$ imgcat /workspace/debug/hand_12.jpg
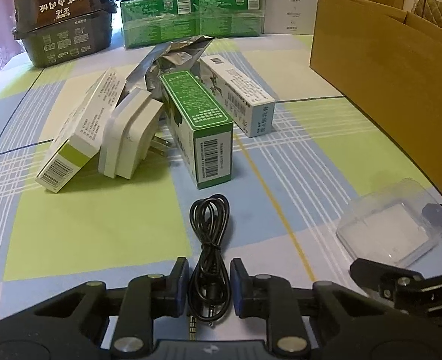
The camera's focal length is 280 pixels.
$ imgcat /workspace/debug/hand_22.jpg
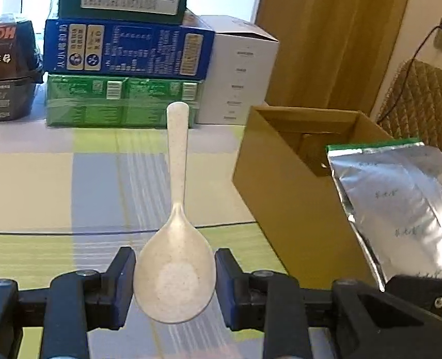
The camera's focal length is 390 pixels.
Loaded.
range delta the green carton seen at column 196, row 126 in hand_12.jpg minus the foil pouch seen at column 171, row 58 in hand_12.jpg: -4.9 in.
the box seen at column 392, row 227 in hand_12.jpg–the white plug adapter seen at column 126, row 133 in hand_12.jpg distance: 8.7 in.
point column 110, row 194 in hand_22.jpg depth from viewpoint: 20.2 in.
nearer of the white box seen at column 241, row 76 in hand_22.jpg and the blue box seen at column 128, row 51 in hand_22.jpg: The blue box.
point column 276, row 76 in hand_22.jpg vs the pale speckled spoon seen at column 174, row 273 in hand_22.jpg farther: Point column 276, row 76 in hand_22.jpg.
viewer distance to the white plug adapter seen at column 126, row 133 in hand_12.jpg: 7.7 in.
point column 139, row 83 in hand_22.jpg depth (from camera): 24.4 in.
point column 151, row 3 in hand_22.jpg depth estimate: 21.8 in.
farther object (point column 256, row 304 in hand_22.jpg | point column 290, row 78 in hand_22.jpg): Point column 290, row 78 in hand_22.jpg.
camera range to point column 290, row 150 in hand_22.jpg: 17.5 in.
